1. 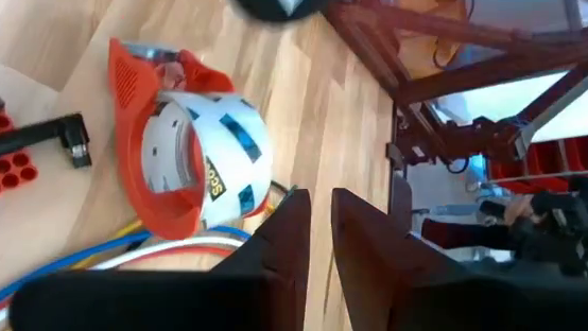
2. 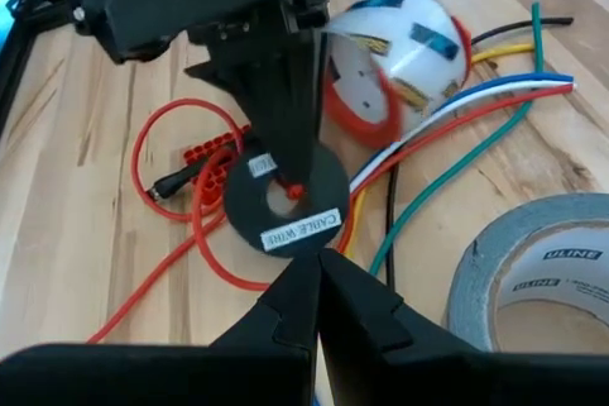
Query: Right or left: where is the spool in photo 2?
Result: right
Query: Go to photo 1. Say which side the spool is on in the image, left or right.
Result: left
